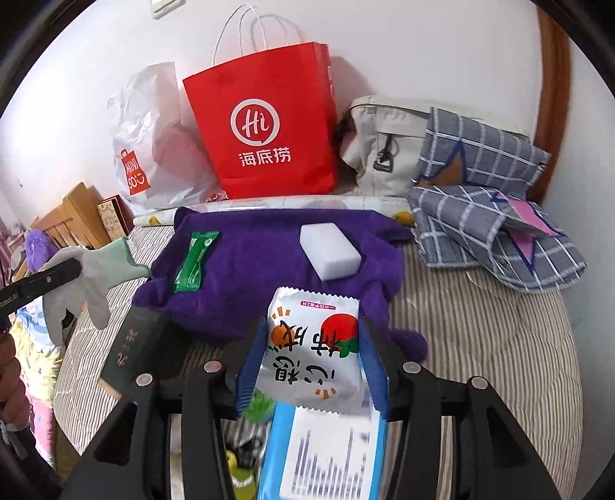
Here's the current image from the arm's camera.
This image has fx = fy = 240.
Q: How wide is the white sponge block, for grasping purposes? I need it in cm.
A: 5.4 cm
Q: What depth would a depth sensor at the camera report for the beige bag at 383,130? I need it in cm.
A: 31.4 cm
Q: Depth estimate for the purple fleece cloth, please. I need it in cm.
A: 34.1 cm
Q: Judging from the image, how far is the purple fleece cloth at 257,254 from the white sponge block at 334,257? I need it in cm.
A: 12.7 cm
